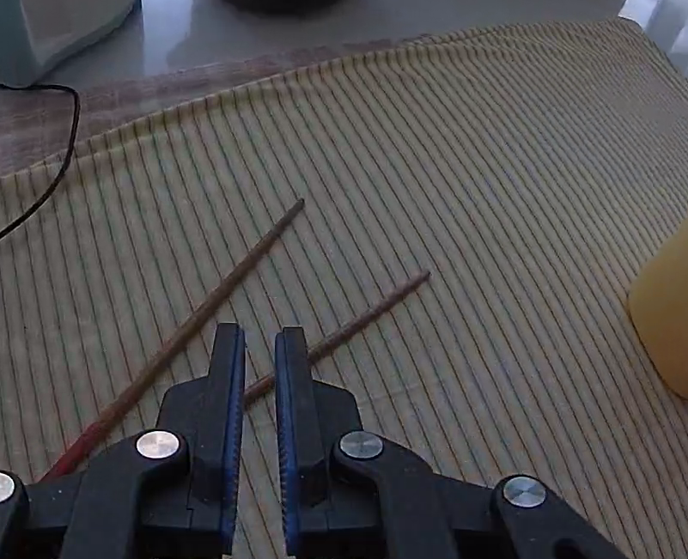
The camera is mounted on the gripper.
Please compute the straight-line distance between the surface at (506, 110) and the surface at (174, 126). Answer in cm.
23.8 centimetres
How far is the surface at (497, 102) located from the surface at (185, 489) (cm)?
36.7 centimetres
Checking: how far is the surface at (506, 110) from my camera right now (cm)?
36.9 centimetres
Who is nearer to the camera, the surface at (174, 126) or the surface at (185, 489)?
the surface at (185, 489)
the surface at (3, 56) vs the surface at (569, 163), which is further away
the surface at (569, 163)
